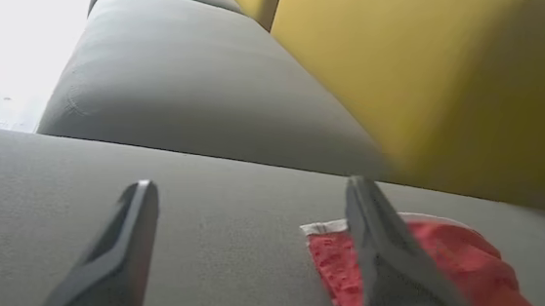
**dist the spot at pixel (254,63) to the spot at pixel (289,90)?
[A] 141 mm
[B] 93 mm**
A

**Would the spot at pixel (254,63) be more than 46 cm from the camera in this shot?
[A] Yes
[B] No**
A

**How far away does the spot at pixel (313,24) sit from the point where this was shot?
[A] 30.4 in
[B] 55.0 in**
B

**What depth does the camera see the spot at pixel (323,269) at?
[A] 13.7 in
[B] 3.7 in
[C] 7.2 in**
A

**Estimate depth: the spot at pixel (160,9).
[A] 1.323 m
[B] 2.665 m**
A

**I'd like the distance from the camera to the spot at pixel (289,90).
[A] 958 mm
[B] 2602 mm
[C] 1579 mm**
A

